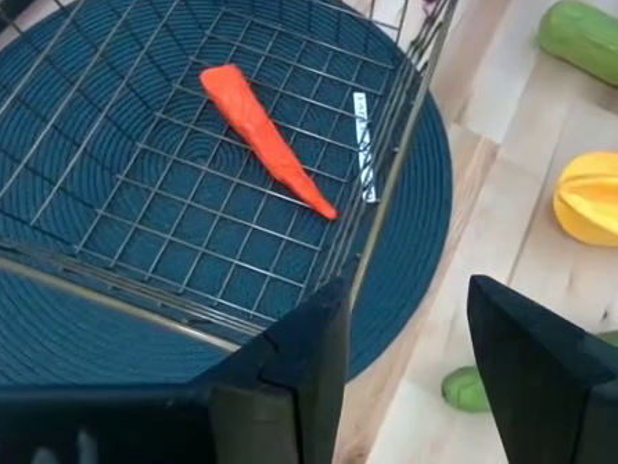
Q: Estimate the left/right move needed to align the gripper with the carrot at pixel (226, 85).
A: Seen from the wrist camera, the carrot at pixel (226, 85) is offset from the fingertips by 0.113 m left.
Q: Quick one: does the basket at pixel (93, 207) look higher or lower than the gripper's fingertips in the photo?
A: In the photo, the basket at pixel (93, 207) appears higher than the gripper's fingertips.
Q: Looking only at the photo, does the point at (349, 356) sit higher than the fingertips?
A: No.
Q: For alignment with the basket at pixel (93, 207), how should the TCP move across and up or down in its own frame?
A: In gripper coordinates, pointing the fingers straight at the basket at pixel (93, 207) calls for a shift of 0.205 m left and 0.045 m down.
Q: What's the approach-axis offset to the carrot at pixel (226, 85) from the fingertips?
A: The approach-axis offset between the TCP and the carrot at pixel (226, 85) is 0.240 m.
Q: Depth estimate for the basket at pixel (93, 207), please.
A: The basket at pixel (93, 207) is at a depth of 0.317 m.
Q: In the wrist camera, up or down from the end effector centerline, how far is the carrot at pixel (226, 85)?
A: In the wrist camera image, the vertical offset of the carrot at pixel (226, 85) from the gripper's pointing line is 0.036 m up.
